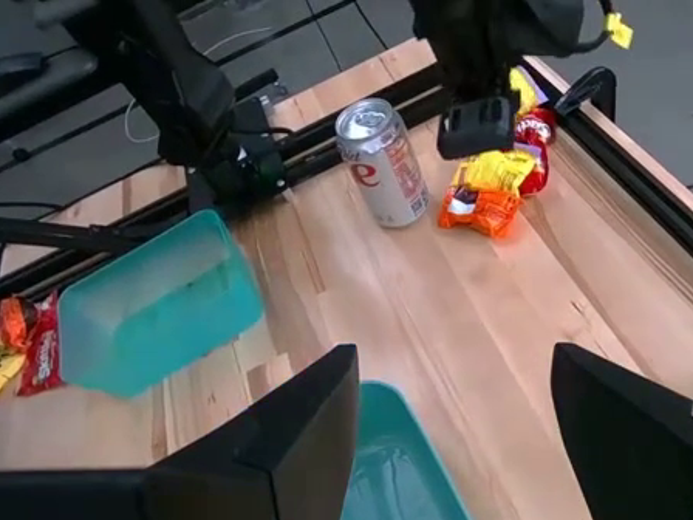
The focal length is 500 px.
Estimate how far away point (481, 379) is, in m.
0.42
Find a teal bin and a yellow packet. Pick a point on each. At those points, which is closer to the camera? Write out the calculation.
Teal bin: pixel (166, 304), depth ~ 56.1 cm
Yellow packet: pixel (495, 171), depth ~ 49.9 cm
Compare the depths: 49.9 < 56.1
Closer: yellow packet
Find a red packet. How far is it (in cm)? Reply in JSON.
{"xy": [42, 370], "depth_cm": 54.2}
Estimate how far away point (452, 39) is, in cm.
35.5
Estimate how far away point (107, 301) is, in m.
0.55
